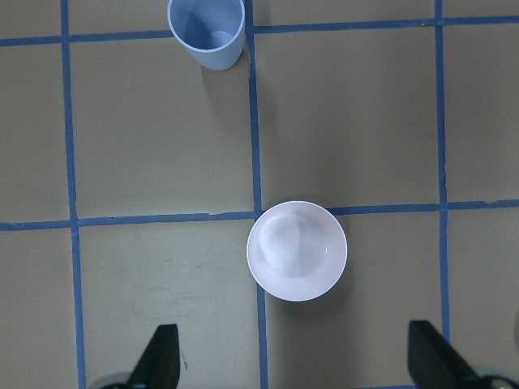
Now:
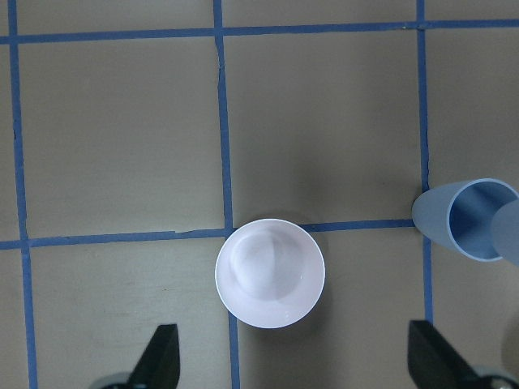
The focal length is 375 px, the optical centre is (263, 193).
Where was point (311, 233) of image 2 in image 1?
[334, 216]
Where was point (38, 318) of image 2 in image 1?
[85, 291]
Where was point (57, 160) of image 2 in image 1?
[103, 148]
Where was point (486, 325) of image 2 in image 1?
[499, 304]
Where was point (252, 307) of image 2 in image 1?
[279, 283]
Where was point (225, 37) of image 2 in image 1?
[255, 35]
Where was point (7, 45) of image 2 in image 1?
[59, 44]
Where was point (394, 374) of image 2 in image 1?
hidden
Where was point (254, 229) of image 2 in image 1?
[281, 212]
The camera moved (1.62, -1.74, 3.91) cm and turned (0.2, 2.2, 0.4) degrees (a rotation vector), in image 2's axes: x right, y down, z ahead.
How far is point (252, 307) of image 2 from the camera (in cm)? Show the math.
Match in image 1: (279, 283)
Lens distortion: small
Corrected for the turn = (279, 283) rotated by (-0.2, -2.2, -0.4) degrees = (265, 284)
Parallax in y = 284 − 307 = -23 px
Pixels from centre = 284 − 193 = 91 px
Depth = (focal length × move down − pixels from centre × move ahead) / parallax = (375 × (-1.74) − 91 × 3.91) / (-23) = (-652.5 − 355.81) / (-23) = -1008.31 / (-23) = 43.8 cm
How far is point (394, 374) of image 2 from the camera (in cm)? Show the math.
Match in image 1: hidden, so can't triangulate
Depth by eye ≈ 45.8 cm
